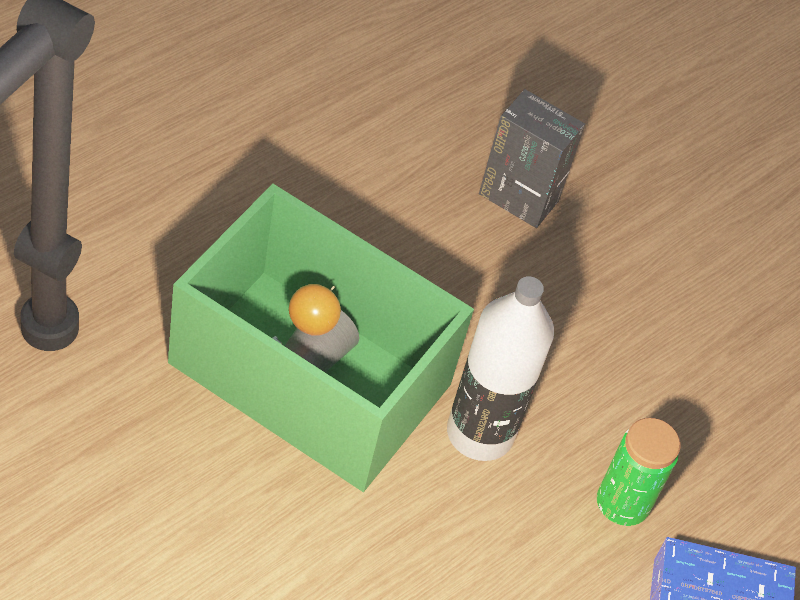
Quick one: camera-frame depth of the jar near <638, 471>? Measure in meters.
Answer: 2.11
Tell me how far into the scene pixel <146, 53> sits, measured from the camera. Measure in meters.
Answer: 2.55
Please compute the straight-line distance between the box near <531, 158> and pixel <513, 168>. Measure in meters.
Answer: 0.04
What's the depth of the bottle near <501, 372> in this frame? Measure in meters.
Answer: 2.08
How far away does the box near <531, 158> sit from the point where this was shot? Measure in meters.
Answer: 2.38
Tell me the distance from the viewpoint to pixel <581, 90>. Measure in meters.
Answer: 2.63
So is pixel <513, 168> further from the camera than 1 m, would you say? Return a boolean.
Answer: true
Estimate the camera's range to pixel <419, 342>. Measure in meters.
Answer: 2.25
